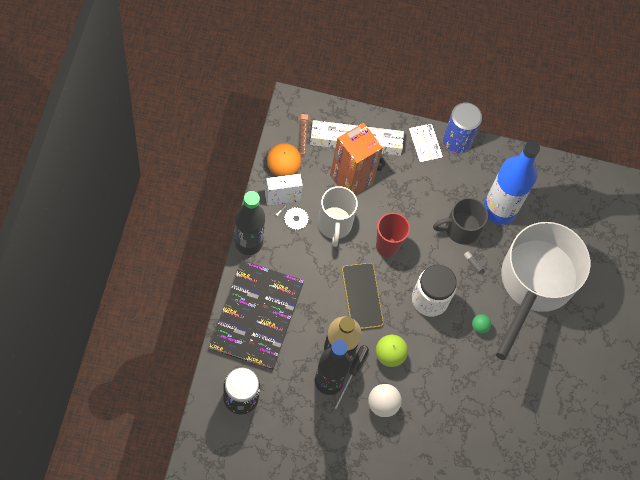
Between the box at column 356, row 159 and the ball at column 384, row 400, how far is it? About 0.5 m.
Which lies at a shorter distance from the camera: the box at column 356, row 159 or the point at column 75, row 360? The box at column 356, row 159.
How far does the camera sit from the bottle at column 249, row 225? About 2.5 m.
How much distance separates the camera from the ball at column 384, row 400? About 2.5 m.
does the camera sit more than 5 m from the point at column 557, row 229 Nope.
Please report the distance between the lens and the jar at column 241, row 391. About 2.4 m.
